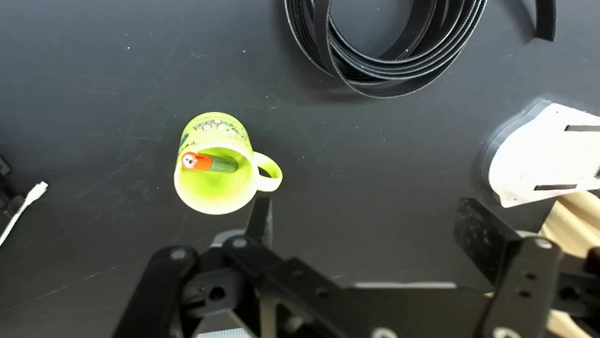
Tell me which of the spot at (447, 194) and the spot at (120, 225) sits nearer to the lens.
the spot at (120, 225)

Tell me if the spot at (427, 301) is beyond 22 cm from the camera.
no

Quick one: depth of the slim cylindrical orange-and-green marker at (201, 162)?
33.3 cm

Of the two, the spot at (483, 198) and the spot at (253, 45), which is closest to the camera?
the spot at (253, 45)

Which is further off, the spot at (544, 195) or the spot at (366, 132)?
the spot at (544, 195)

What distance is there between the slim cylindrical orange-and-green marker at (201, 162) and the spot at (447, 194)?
43.6 cm

